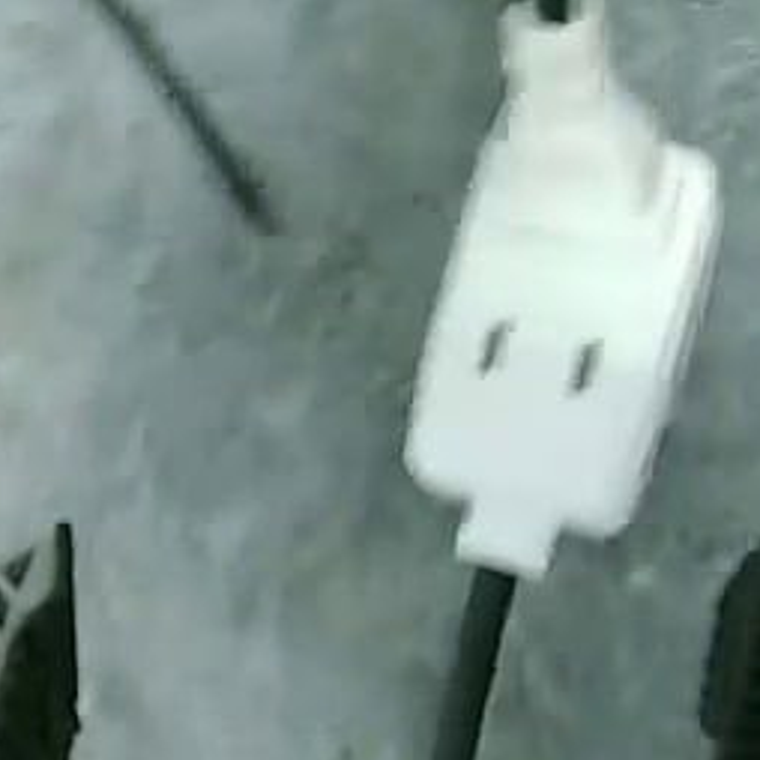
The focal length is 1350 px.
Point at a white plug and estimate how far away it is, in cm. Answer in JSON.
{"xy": [575, 279], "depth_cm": 17.5}
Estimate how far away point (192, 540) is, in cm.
21.9
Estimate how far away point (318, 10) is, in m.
0.216
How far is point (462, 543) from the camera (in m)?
0.185
